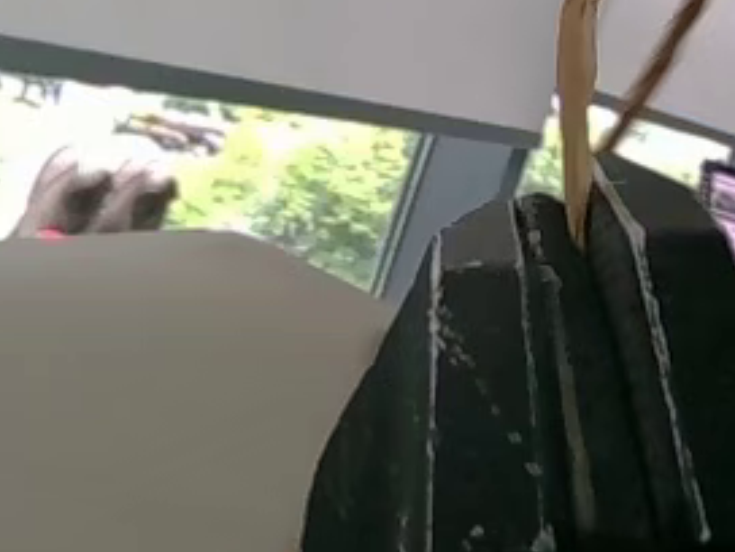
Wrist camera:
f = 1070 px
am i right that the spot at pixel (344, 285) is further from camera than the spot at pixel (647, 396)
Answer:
Yes
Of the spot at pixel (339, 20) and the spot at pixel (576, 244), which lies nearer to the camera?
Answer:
spot at pixel (576, 244)
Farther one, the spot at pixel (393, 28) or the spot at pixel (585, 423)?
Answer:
spot at pixel (393, 28)
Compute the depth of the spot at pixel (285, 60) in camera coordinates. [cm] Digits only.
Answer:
100.3
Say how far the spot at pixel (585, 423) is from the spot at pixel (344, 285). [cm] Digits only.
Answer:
79.8
